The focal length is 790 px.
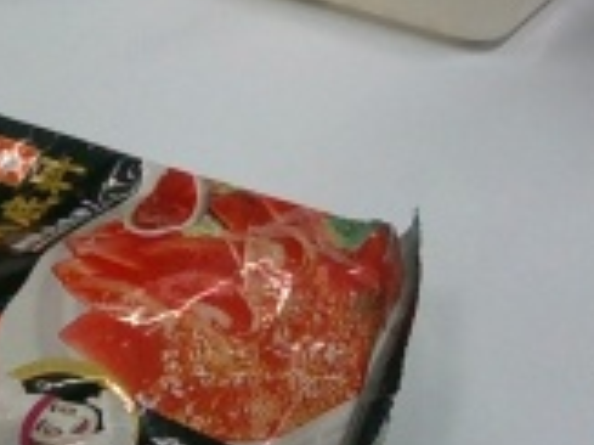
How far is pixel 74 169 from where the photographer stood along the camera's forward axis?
0.907 ft

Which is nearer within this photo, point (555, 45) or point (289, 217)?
point (289, 217)

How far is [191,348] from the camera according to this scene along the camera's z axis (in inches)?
7.88

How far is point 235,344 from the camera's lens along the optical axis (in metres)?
0.203

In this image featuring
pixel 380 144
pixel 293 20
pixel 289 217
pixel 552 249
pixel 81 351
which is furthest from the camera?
pixel 293 20

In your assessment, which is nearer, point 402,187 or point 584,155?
point 402,187

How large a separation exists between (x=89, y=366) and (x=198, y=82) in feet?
0.724

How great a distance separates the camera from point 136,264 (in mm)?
220

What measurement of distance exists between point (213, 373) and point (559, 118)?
0.256 metres

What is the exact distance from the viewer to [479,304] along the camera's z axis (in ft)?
0.918

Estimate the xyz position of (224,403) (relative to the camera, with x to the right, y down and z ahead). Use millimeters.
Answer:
(-18, 43, 191)

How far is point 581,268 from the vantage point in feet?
0.990

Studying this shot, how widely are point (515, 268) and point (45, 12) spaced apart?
29.5 centimetres

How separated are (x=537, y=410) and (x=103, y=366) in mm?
129

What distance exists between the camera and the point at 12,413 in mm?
179

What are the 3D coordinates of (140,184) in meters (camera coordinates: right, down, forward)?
(-0.055, -0.013, 0.271)

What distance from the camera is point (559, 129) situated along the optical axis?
38.2 cm

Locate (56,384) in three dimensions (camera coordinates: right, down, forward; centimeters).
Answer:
(-5.8, 3.9, 18.7)

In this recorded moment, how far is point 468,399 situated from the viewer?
246mm

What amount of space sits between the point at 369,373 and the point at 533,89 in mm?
255

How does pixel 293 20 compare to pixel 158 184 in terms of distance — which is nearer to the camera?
pixel 158 184

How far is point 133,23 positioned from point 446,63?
0.172 meters

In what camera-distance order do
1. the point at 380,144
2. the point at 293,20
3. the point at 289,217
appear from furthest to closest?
the point at 293,20 > the point at 380,144 > the point at 289,217
